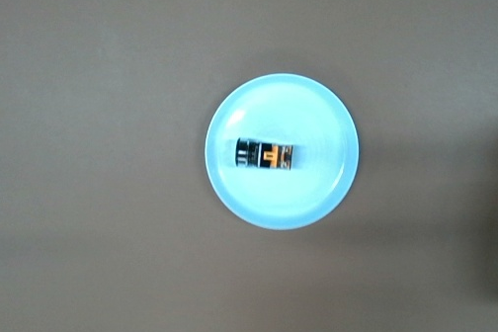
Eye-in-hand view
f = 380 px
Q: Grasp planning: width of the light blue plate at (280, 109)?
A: 7.3 in
